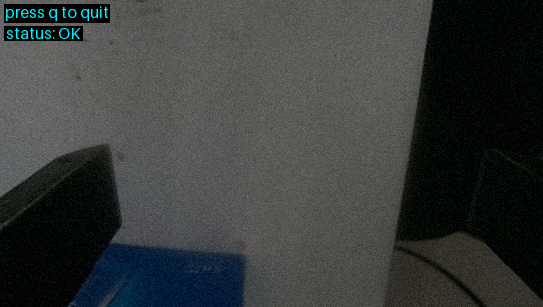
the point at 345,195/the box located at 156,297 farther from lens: The point at 345,195.
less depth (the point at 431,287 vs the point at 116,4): The point at 116,4.
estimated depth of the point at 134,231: 33 centimeters.
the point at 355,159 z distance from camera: 32 centimeters.
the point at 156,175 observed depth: 32 centimeters.
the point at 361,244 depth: 34 centimeters.
